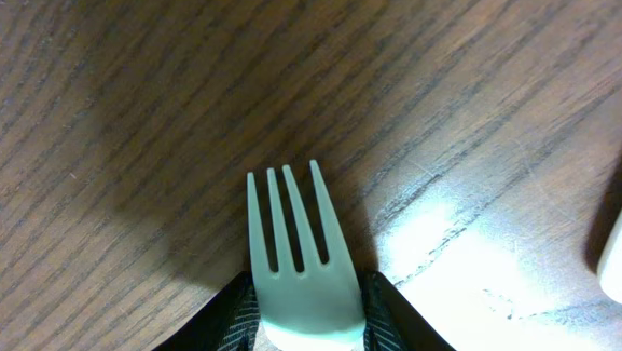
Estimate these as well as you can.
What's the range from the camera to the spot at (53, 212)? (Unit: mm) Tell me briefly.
Approximately 89 millimetres.
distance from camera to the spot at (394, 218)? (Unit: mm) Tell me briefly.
88 millimetres from the camera.
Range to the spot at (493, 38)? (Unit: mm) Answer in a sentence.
It's roughly 73 millimetres from the lens.
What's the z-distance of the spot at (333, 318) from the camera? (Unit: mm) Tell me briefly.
Around 88 millimetres.
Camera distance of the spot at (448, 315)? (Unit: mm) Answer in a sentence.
I'd estimate 100 millimetres.
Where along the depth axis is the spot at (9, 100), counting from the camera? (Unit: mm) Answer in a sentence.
That's 79 millimetres.
